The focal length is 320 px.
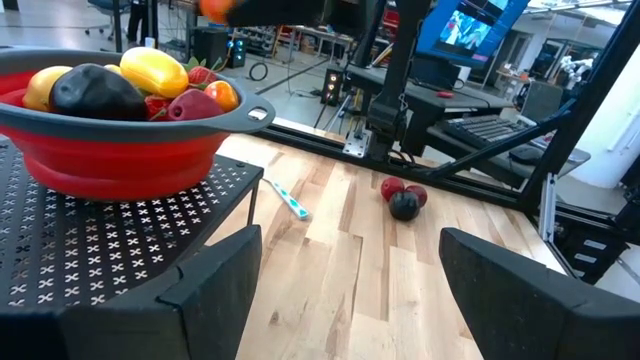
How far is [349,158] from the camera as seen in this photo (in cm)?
61.9

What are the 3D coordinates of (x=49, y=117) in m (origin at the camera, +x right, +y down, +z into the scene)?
(-0.132, -0.032, 0.155)

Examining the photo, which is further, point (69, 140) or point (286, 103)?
point (286, 103)

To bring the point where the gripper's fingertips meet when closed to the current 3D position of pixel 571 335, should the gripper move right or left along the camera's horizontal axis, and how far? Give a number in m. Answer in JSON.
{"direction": "right", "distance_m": 0.034}

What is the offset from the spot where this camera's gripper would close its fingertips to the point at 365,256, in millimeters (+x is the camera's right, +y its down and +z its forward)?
(42, 71, 287)

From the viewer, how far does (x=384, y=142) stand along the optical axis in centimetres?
66.2

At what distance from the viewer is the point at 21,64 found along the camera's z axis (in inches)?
9.41

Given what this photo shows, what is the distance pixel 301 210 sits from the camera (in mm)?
440

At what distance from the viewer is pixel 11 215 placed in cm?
18.8

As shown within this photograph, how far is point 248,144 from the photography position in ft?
1.82

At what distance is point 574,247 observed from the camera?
705 millimetres

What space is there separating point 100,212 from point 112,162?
0.04m

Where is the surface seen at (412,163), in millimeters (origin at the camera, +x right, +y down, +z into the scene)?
(183, -40, 662)

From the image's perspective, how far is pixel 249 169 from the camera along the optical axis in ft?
0.98

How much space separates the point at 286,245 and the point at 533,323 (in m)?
0.33

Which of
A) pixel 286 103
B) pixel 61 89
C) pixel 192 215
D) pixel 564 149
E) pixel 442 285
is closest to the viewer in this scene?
pixel 61 89

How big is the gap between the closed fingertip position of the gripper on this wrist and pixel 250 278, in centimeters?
3.6

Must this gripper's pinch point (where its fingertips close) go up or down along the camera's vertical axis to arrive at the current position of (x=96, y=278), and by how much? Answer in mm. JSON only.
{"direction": "down", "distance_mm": 31}

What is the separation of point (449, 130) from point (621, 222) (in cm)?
40.1

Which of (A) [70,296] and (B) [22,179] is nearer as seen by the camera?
(A) [70,296]

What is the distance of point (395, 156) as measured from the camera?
0.68 m

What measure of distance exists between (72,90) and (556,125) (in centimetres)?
76.7

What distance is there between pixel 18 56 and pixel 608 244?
97.2cm

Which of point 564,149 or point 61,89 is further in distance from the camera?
point 564,149

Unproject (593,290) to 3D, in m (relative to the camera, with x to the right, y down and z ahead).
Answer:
(0.054, 0.021, 0.064)

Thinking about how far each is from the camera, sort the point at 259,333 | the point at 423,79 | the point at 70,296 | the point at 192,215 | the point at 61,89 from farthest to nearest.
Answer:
the point at 423,79, the point at 259,333, the point at 192,215, the point at 61,89, the point at 70,296
